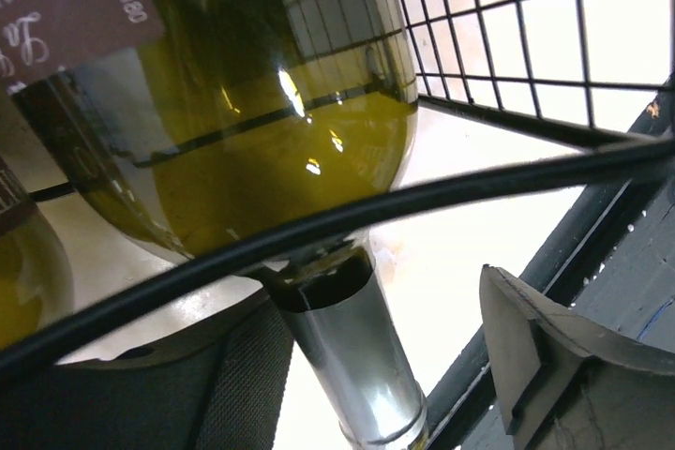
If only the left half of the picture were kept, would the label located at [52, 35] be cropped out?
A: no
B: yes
A
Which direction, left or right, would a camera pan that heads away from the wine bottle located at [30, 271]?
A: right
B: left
A
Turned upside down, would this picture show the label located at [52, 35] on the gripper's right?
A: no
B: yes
B
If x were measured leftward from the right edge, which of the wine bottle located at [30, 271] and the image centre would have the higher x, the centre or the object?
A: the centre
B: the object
B
